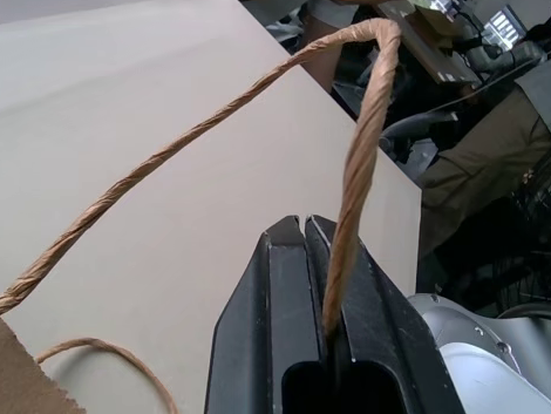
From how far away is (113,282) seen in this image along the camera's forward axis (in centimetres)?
22.9

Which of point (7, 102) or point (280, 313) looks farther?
point (7, 102)

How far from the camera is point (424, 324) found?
0.225 feet

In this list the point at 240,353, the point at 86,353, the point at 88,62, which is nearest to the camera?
the point at 240,353

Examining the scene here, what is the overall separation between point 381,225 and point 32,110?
1.117 ft

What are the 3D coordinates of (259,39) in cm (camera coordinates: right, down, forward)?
(-2.0, -21.1, 57.8)

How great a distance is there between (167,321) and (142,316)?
0.014 m

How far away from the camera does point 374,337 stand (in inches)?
2.48

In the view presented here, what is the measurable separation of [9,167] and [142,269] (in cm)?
8.4

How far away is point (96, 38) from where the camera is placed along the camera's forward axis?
33.6cm

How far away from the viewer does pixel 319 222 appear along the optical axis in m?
0.090

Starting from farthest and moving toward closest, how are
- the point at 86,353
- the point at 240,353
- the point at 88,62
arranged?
the point at 88,62
the point at 86,353
the point at 240,353

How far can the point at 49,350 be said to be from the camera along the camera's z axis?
0.190 meters

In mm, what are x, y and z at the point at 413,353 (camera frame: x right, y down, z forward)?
(19, 20, 63)

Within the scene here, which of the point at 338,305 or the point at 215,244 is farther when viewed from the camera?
the point at 215,244

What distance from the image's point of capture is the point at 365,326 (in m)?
0.064

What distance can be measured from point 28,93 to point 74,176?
0.198ft

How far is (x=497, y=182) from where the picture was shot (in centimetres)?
119.9

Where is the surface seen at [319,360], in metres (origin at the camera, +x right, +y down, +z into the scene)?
(0.006, 0.020, 0.060)

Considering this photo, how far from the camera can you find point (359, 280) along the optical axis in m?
0.071

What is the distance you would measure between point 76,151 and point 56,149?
11 mm

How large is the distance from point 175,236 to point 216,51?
0.257 metres

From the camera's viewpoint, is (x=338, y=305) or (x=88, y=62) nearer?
(x=338, y=305)
